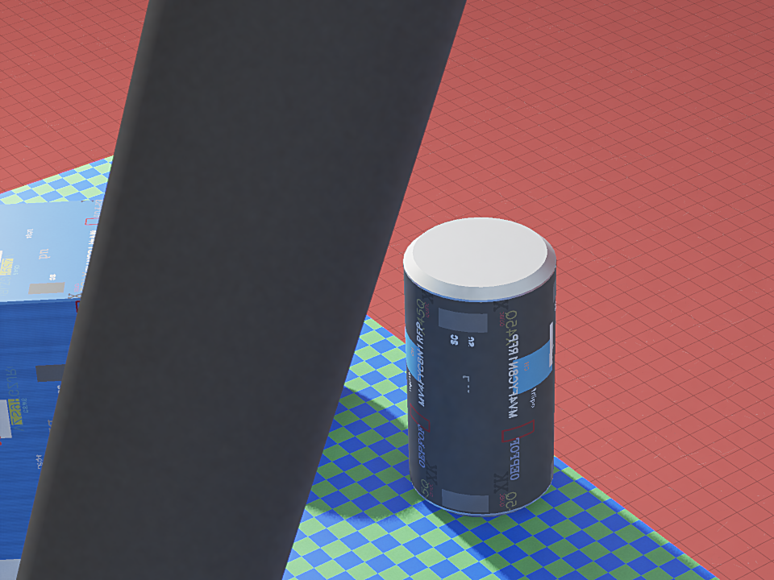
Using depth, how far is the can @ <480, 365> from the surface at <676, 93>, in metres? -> 2.023
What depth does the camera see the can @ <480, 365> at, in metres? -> 0.960
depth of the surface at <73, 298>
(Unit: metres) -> 0.791
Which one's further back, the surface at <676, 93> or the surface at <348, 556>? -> surface at <676, 93>
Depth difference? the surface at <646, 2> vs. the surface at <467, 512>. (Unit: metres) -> 2.167
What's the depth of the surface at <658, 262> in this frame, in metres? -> 2.579
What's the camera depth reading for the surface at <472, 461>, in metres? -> 0.988
